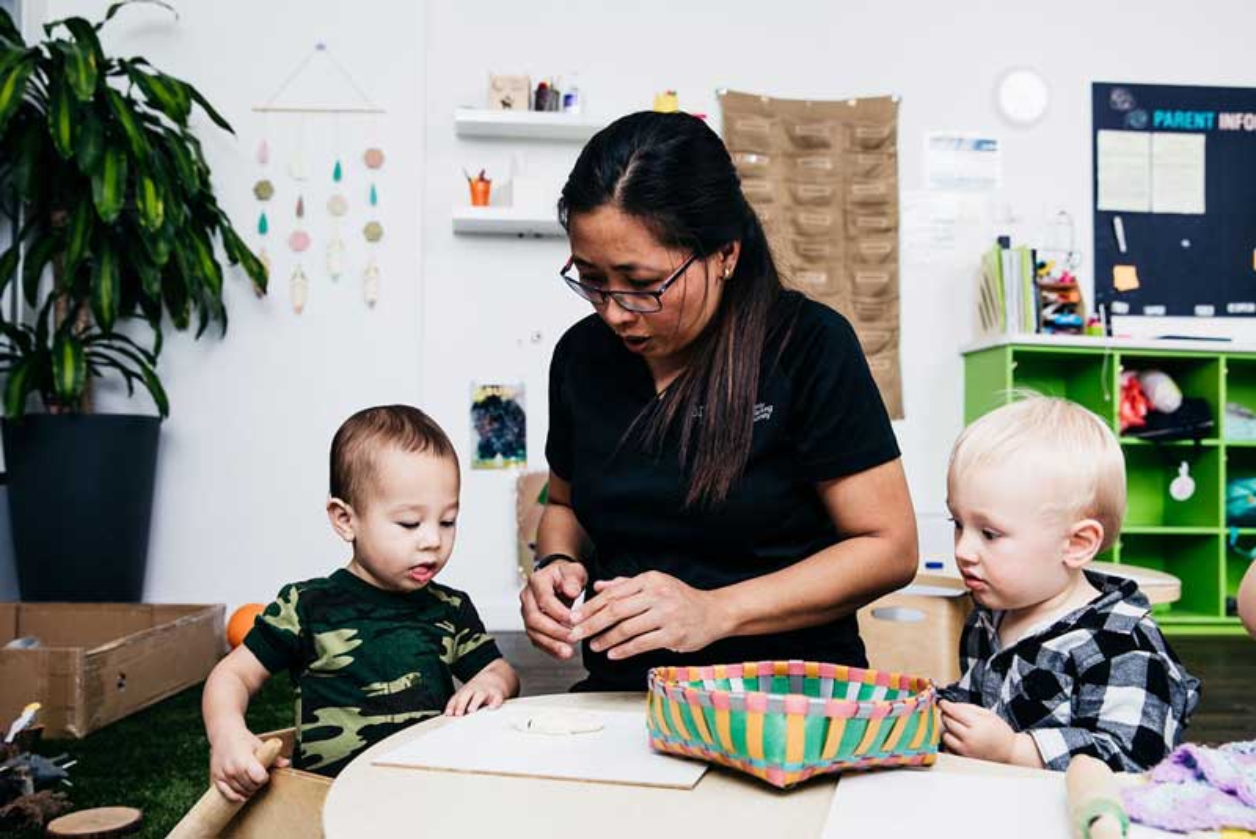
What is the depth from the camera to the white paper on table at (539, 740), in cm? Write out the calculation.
Edge pixels: (388, 748), (706, 772)
True size across the view: about 23.2 cm
Size in pixels = sqrt((706 - 388)^2 + (772 - 748)^2) = 319 px
Focal length: about 1120 px
Distance = focal length * true size / size in pixels = 1120 * 23.2 / 319 = 81.5 cm
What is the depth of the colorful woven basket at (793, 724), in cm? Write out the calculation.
Edge pixels: (646, 722), (939, 722)
True size across the view: about 19.3 cm
Size in pixels = 939 - 646 = 293 px
Distance = focal length * true size / size in pixels = 1120 * 19.3 / 293 = 73.8 cm
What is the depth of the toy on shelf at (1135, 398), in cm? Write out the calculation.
Edge pixels: (1132, 371), (1132, 430)
True size across the view: about 21.3 cm
Size in pixels = 430 - 371 = 59 px
Distance = focal length * true size / size in pixels = 1120 * 21.3 / 59 = 404.3 cm
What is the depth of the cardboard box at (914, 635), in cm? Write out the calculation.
Edge pixels: (938, 573), (939, 686)
True size across the view: about 18.4 cm
Size in pixels = sqrt((939 - 938)^2 + (686 - 573)^2) = 113 px
Distance = focal length * true size / size in pixels = 1120 * 18.4 / 113 = 182.4 cm
